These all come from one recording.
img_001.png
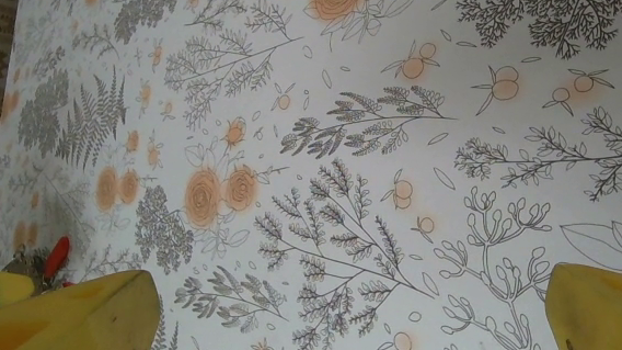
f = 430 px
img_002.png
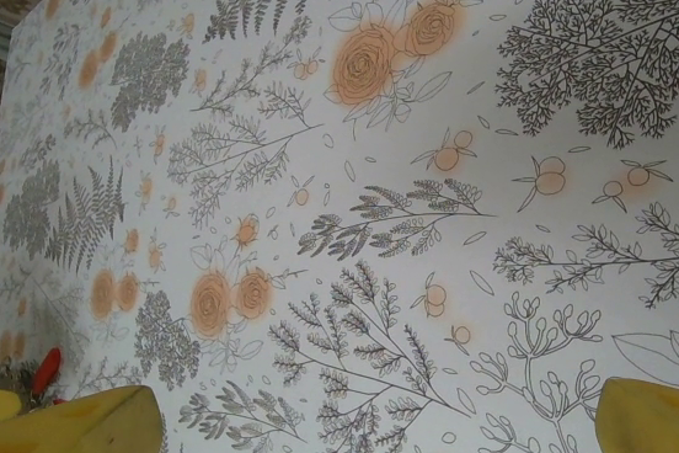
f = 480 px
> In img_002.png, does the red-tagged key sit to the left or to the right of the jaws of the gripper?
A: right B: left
B
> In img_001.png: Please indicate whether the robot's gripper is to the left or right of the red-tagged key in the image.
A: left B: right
B
